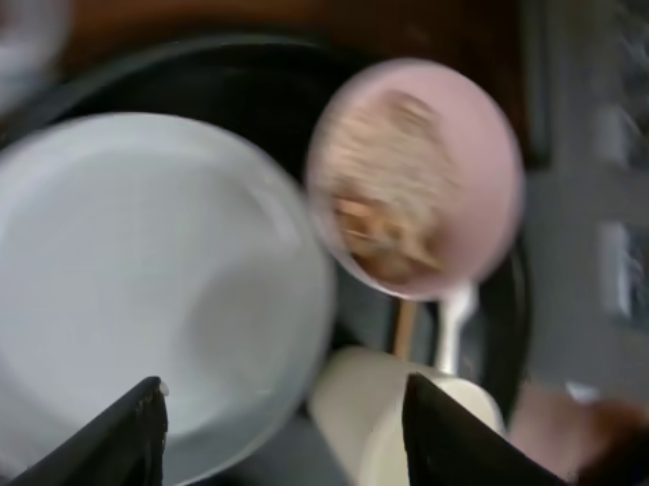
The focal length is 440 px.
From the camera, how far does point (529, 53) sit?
31.8cm

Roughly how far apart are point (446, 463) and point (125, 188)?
0.630 feet

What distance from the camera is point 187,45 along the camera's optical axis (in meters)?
0.207

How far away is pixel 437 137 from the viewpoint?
265 millimetres

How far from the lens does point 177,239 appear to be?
0.225 m

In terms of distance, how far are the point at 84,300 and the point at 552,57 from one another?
0.316 metres

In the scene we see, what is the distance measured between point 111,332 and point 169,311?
0.030 meters

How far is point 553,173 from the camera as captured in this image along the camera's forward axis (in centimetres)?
30.5

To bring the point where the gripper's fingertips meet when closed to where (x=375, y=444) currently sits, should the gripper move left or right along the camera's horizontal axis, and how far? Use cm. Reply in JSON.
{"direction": "right", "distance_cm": 3.1}

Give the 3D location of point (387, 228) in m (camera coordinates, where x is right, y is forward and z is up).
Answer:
(0.033, 0.240, 0.008)

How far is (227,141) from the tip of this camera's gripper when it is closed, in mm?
151

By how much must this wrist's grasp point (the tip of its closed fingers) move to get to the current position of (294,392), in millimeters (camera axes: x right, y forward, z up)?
(-8, 152, -50)

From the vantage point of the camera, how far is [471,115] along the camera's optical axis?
0.824 feet

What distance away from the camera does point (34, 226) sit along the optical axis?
19.4 cm

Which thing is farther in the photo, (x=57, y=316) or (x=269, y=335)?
(x=269, y=335)

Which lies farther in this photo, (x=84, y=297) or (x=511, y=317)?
(x=511, y=317)

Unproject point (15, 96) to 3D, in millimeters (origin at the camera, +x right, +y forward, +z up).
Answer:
(-138, 184, 66)

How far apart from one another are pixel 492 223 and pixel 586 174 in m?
0.081

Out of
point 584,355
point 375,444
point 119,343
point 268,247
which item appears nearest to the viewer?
point 375,444

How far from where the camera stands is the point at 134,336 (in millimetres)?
220

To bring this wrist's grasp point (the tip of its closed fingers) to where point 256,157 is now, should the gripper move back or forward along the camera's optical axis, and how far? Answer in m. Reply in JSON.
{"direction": "forward", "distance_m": 0.126}

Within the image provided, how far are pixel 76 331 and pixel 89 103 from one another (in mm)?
111

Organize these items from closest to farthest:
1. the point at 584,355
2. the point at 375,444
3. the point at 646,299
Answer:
the point at 375,444 → the point at 646,299 → the point at 584,355

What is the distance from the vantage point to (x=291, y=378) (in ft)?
0.819

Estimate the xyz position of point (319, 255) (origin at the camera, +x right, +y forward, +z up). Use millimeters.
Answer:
(-3, 241, -7)

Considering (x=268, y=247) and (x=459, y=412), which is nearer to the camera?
(x=459, y=412)

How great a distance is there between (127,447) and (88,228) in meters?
0.163
